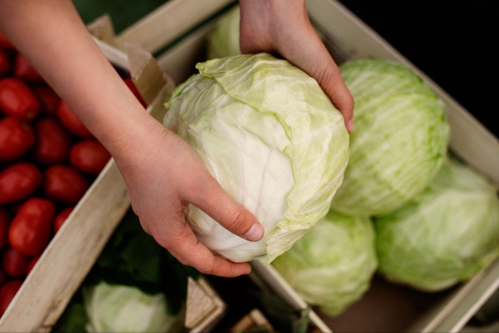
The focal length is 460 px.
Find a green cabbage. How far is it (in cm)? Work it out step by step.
Pixel: (261, 147)
Edges: (233, 56), (290, 247)
Apparent span = √((290 − 233)² + (247 − 56)²) = 199 px
True span ≈ 17.4 cm
Distance = focal length × true span ÷ apparent span = 460 × 17.4 ÷ 199 = 40.2 cm
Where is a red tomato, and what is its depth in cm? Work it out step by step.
Pixel: (32, 226)
Edges: (26, 264), (43, 199)
Apparent span = √((43 − 26)² + (264 − 199)²) = 67 px
True span ≈ 7.8 cm
Distance = focal length × true span ÷ apparent span = 460 × 7.8 ÷ 67 = 53.6 cm
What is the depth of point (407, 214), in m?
0.617
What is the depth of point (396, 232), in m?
0.623
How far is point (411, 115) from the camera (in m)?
0.530
